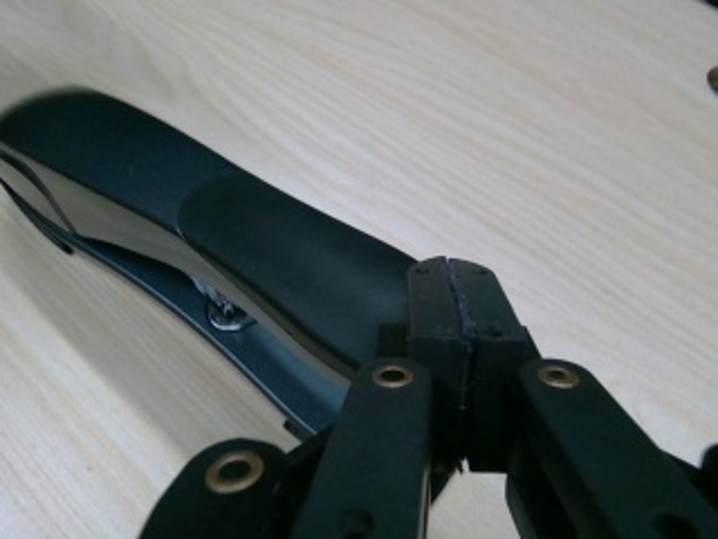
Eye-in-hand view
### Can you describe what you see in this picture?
A black and grey stapler lies on a pale wood-grain surface, with the closed black jaws of my gripper in front of it.

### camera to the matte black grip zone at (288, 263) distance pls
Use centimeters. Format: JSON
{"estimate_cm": 12.4}

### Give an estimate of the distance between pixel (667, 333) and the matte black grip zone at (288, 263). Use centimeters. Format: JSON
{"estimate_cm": 19.0}

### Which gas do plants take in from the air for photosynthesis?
Carbon dioxide

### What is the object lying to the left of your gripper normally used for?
It is a stapler, normally used to fasten sheets of paper together with staples.

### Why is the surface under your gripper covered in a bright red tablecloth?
There's no red tablecloth; the surface is bare, with a pale wood-grain look.

